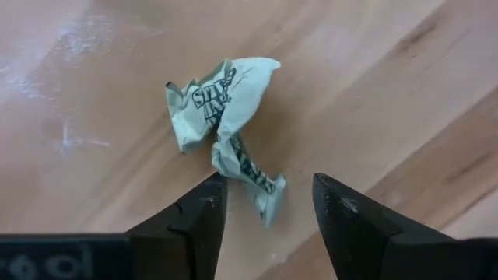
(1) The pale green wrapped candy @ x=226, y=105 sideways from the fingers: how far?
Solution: left: 1.9 centimeters
